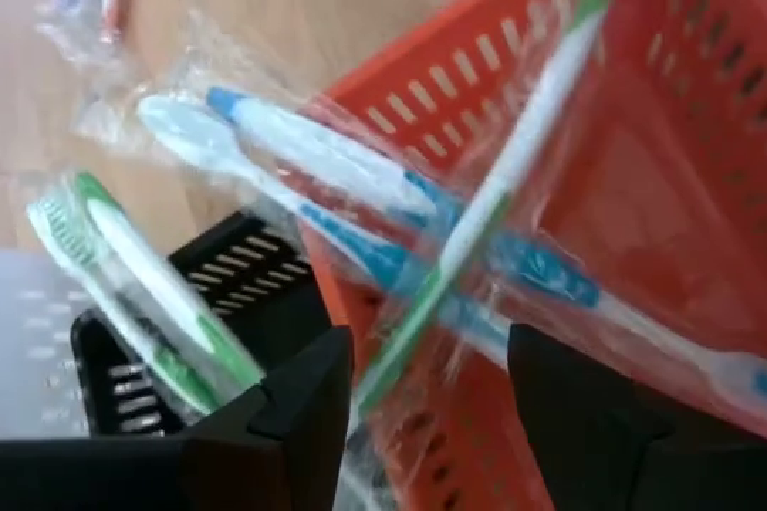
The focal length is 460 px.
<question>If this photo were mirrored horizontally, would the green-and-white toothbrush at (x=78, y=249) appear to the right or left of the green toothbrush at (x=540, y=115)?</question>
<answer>right</answer>
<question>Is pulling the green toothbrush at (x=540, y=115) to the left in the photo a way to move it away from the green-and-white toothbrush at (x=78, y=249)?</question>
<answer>no</answer>
